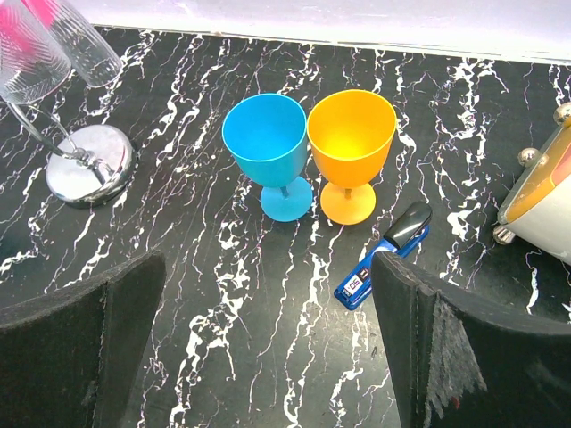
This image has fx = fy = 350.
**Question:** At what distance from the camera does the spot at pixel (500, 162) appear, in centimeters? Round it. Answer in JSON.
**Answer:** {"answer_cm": 47}

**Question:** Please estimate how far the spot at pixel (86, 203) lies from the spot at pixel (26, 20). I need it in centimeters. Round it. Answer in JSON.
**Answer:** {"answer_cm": 29}

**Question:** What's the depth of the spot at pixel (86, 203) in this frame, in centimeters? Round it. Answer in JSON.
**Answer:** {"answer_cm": 53}

